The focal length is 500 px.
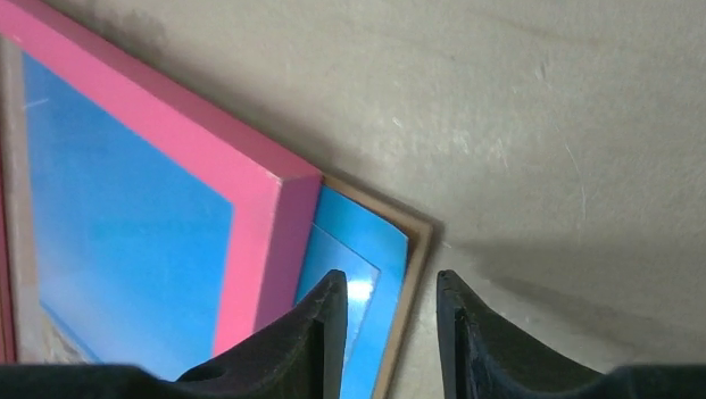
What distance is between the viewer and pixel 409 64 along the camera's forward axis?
156mm

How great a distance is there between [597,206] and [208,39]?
169 millimetres

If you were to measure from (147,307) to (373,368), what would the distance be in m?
0.166

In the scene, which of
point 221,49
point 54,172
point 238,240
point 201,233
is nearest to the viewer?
point 238,240

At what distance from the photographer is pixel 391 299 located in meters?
0.171

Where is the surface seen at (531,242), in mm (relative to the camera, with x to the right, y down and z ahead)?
(52, 13, 140)

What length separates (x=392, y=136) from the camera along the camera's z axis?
0.165m

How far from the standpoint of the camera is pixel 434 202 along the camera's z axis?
0.519ft

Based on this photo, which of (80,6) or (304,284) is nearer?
(304,284)

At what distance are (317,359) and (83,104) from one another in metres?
0.263

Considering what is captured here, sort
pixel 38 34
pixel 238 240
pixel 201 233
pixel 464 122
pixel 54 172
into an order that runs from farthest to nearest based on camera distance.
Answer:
pixel 54 172, pixel 38 34, pixel 201 233, pixel 238 240, pixel 464 122

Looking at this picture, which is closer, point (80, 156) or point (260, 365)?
point (260, 365)

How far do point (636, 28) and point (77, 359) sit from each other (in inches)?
16.31

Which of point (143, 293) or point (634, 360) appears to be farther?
point (143, 293)

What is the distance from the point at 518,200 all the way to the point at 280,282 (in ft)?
0.313

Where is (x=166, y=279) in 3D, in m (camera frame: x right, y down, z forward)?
(-0.098, 0.043, 0.269)

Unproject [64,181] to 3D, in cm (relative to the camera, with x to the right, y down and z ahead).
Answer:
(-18.3, -1.1, 33.2)

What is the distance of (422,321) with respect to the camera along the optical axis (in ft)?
0.554

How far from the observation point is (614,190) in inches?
4.83

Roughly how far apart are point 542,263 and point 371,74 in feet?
0.269

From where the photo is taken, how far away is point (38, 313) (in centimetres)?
41.5

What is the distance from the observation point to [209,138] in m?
0.186

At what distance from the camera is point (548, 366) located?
2.87 inches
